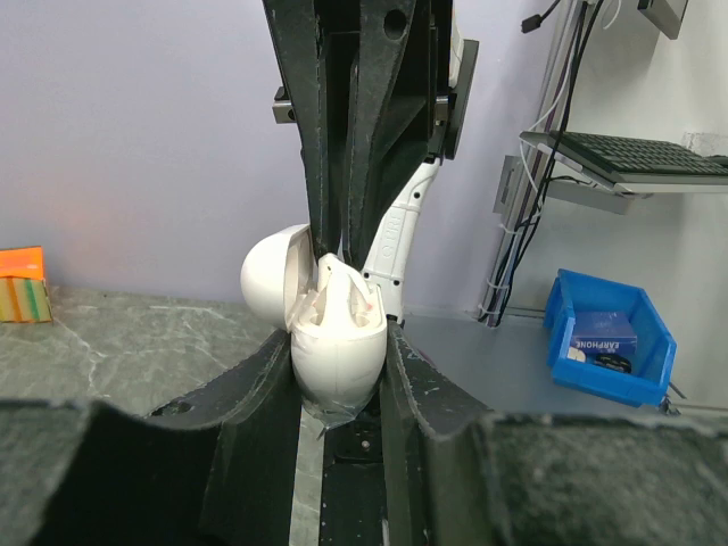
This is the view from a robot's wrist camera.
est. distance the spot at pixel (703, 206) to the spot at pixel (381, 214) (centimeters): 88.7
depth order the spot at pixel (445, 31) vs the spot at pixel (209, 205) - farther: spot at pixel (209, 205)
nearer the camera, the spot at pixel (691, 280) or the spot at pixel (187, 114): spot at pixel (187, 114)
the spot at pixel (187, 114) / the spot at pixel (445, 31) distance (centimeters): 62.5
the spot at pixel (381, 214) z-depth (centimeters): 16.3
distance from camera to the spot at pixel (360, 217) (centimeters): 14.5
